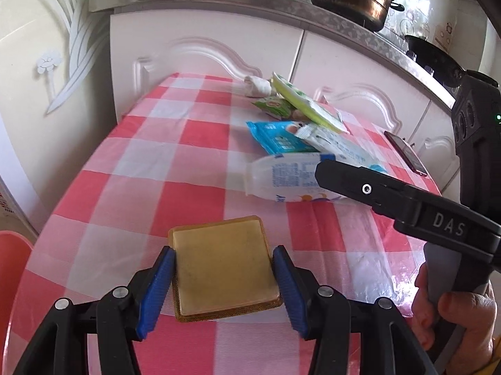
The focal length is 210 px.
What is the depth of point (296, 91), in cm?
23.9
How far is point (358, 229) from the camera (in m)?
0.184
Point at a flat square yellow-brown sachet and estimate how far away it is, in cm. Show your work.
Location: (225, 271)
Endpoints: (176, 275), (271, 261)
Span in pixels = √((271 - 176)² + (275 - 261)²) = 96 px
Real span ≈ 5.4 cm
Depth = focal length × real span / span in pixels = 210 × 5.4 / 96 = 11.8 cm
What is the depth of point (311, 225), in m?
0.179
